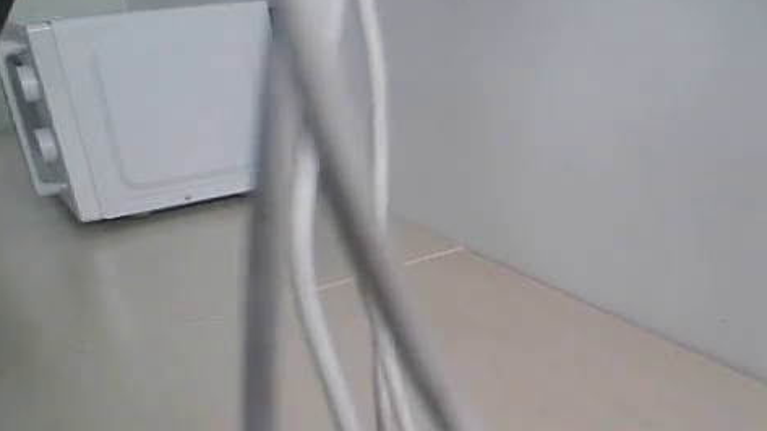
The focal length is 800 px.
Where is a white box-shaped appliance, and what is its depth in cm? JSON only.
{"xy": [151, 104], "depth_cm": 103.2}
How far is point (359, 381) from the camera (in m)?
0.621
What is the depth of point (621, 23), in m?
0.583
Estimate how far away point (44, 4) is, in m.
1.529
